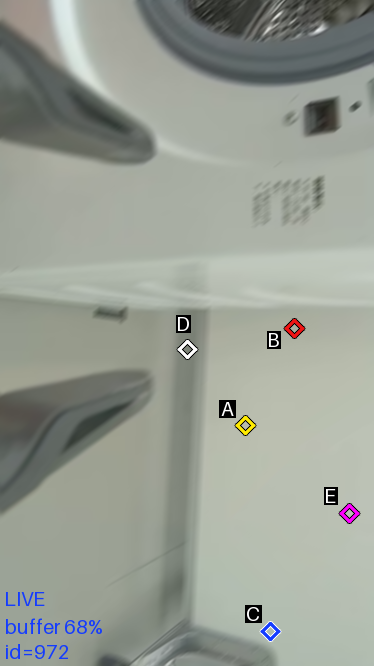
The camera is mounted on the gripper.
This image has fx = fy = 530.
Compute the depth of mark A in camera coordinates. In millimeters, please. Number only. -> 963
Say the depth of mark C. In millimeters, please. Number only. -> 927
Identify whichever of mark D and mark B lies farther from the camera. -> mark D
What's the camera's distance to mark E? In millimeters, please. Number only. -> 883
